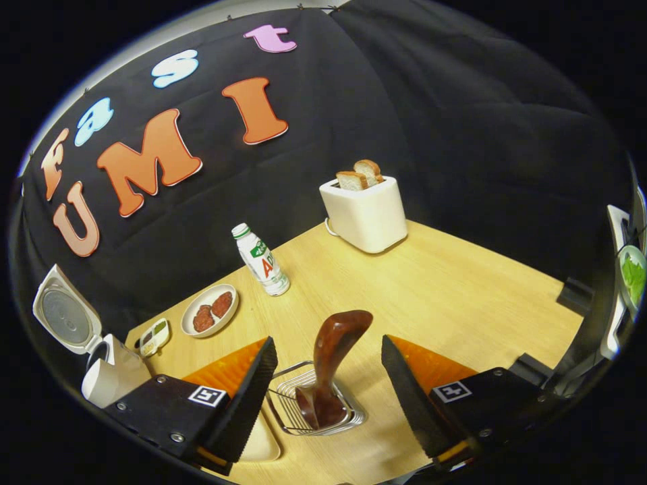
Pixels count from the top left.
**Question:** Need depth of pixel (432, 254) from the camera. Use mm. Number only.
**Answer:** 407

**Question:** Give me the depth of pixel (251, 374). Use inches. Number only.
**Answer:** 3.5

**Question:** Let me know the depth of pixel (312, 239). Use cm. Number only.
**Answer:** 69.3

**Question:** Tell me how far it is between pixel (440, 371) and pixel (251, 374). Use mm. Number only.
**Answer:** 99

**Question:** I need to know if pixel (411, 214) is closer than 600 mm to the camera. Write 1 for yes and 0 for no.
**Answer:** 0

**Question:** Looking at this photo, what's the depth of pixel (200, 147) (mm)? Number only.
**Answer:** 569

